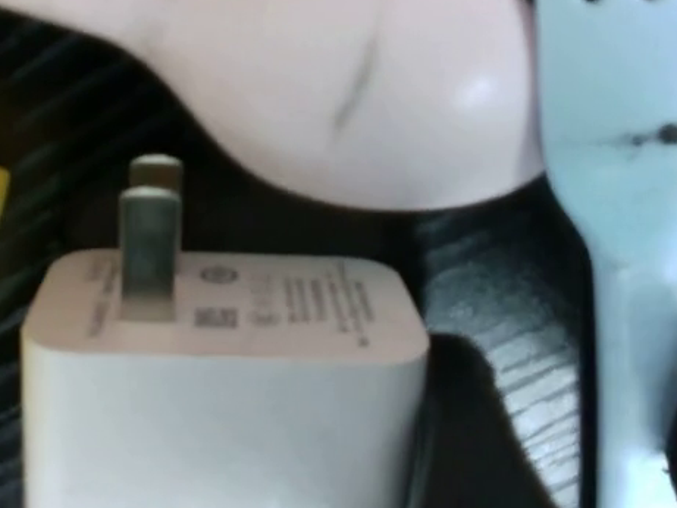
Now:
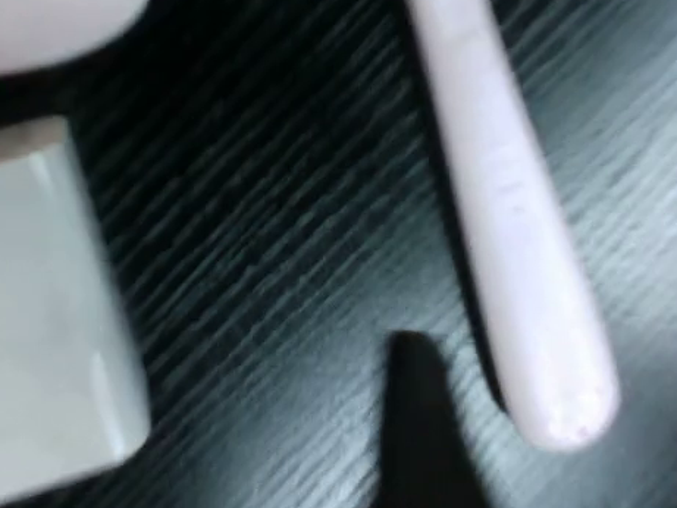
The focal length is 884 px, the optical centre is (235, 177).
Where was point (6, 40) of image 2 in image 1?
[388, 179]
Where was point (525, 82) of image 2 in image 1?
out of view
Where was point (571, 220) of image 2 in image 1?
out of view
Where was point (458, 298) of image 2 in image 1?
out of view
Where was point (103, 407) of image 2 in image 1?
out of view
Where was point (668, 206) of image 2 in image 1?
out of view
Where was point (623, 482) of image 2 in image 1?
out of view
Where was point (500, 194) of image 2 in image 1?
out of view
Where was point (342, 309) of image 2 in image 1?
out of view
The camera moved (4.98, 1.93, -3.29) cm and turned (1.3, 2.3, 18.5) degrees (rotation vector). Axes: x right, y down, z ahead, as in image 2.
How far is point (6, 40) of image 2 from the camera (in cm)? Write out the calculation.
Same point in image 1: (388, 179)
Lens distortion: small
Corrected for the turn = (388, 179) rotated by (-1.3, -2.3, -18.5) degrees = (348, 156)
Shift in x = 348 - 6 = 342 px
Pixels from centre = 348 - 235 = 113 px
Depth = (focal length * move right - pixels from centre * move ahead) / shift = (884 * 4.98 - 113 * (-3.29)) / 342 = (4402.32 - (-371.77)) / 342 = 4774.09 / 342 = 14.0 cm
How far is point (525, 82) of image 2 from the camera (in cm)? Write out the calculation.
Same point in image 1: out of view, so can't triangulate
Depth ~ 16.1 cm
